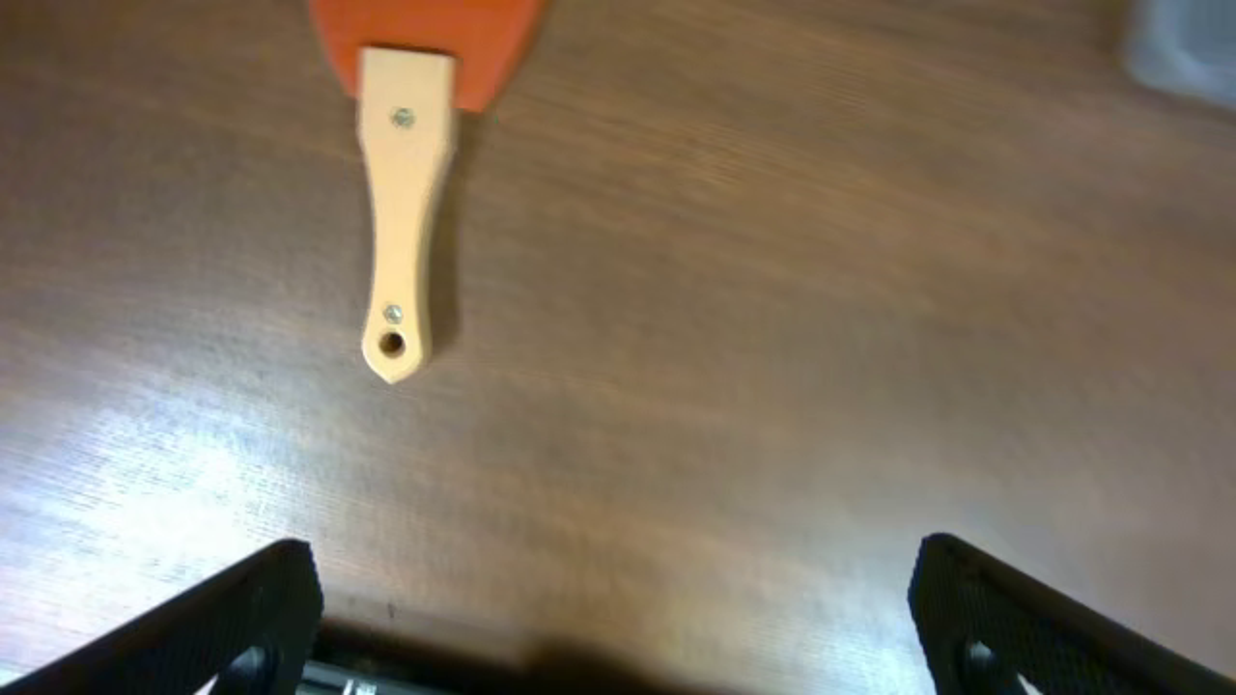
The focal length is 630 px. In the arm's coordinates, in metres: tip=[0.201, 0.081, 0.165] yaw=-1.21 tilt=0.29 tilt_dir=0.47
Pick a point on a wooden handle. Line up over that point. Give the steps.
Wooden handle: pixel (406, 114)
Going straight down, the gripper lands at: (631, 360)
Error right in the image ≈ -0.087 m
Error up in the image ≈ 0.098 m
Image right, in the arm's axes = (cos(yaw), sin(yaw)) = (cos(-1.21), sin(-1.21)) = (0.353, -0.936)
Image up, in the arm's axes = (-sin(yaw), cos(yaw)) = (0.936, 0.353)
Move = error right * image right + error up * image up = -0.087 * (0.353, -0.936) + 0.098 * (0.936, 0.353) = (0.061, 0.116) m
New position = tip + move = (0.201, 0.081) + (0.061, 0.116) = (0.262, 0.197) m
Length of the move = sqrt(0.061^2 + 0.116^2) = 0.131 m
Lined up already (within 0.02 m)? 0.131 >= 0.02, so no
